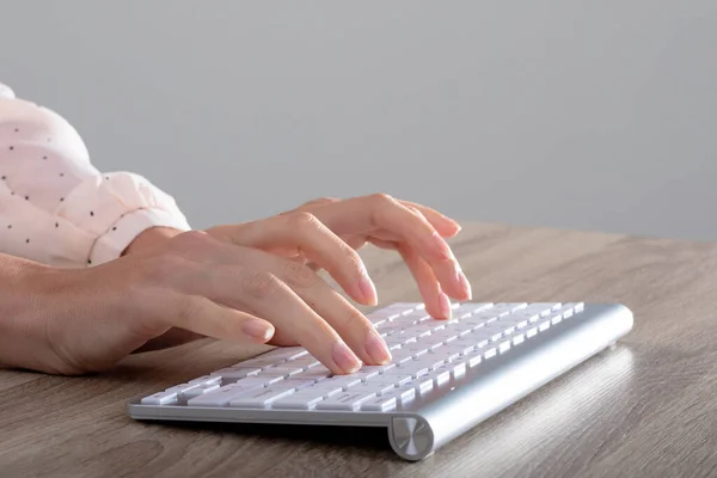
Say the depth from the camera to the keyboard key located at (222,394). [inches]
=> 32.3 in.
